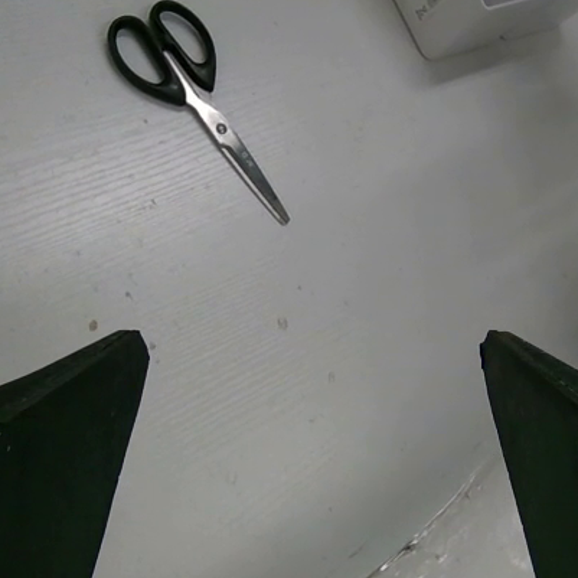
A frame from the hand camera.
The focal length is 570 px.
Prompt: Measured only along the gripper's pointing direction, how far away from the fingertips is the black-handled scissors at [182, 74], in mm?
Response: 238mm.

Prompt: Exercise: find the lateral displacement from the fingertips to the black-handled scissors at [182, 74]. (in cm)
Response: My estimate is 8.9cm to the left.

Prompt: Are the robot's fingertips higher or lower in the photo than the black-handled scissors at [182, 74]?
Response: The robot's fingertips are lower in the photo.

